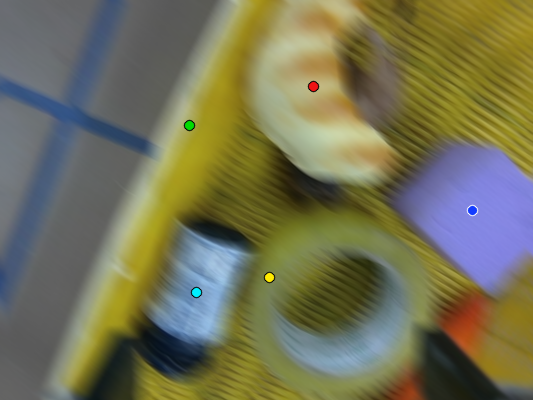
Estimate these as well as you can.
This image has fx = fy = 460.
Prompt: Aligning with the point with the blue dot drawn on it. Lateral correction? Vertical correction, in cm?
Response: 11.9 to the right, then 2.6 up

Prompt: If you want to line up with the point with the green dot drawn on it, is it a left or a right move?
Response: left

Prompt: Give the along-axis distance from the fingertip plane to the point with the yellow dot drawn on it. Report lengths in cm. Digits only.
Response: 10.6

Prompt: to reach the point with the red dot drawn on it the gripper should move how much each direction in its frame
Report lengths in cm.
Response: 2.4 to the right, then 9.4 up, then 7.9 forward

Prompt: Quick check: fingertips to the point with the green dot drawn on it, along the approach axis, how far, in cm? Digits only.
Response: 8.9

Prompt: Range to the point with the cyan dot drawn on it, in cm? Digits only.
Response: 26.6

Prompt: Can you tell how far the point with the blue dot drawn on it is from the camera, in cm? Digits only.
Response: 26.0

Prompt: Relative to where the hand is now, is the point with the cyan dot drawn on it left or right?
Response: left

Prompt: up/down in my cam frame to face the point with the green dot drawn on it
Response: up

